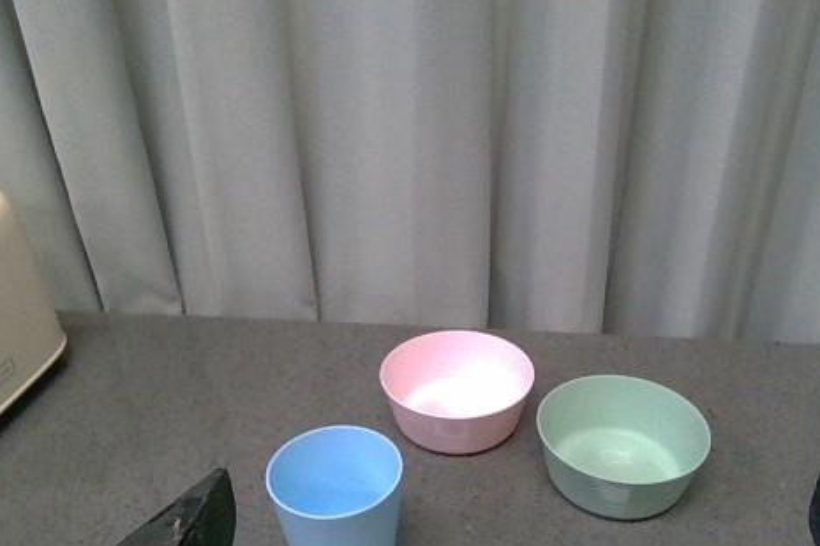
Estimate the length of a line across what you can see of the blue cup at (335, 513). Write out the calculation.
True size ≈ 6.7 cm
Opposite edges: (284, 532), (401, 491)
Size in pixels = √((401 - 284)² + (532 - 491)²) = 124 px
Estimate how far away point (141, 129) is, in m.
0.635
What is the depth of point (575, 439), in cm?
53.6
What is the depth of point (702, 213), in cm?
63.8
